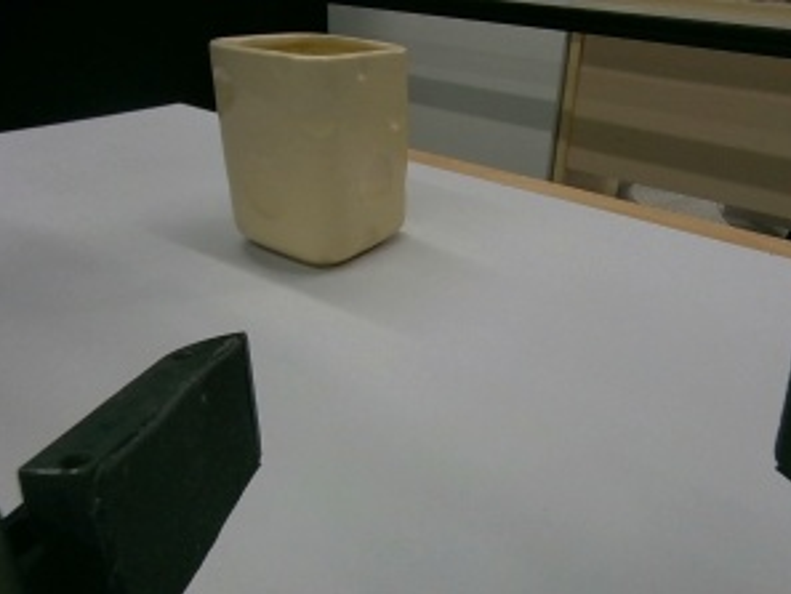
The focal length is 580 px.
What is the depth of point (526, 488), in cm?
19.5
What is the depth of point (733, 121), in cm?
128.5
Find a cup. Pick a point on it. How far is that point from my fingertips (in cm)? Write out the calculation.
Where the fingertips would meet: pixel (513, 352), depth ≈ 11.2 cm
Cup: pixel (310, 86), depth ≈ 26.6 cm
Forward = object depth - fingertip depth = 26.6 - 11.2 = 15.4 cm
Right of the fingertips ≈ -8.1 cm
Down from the fingertips ≈ -11.4 cm
Distance = √(forward² + right² + down²) = √(15.4² + (-8.1)² + (-11.4)²) = 20.8 cm
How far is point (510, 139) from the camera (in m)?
1.554
